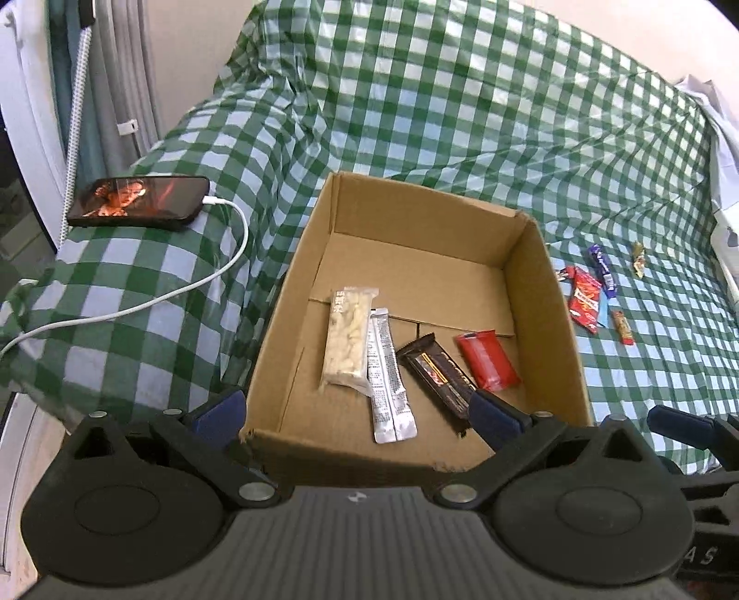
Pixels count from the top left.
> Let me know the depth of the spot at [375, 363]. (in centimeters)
36.0 centimeters, roughly.
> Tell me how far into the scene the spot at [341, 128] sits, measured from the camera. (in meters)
0.624 meters from the camera.
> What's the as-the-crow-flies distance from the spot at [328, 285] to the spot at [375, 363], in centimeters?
12.6 centimeters
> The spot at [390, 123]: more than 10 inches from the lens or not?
yes
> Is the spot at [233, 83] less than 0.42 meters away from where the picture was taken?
no
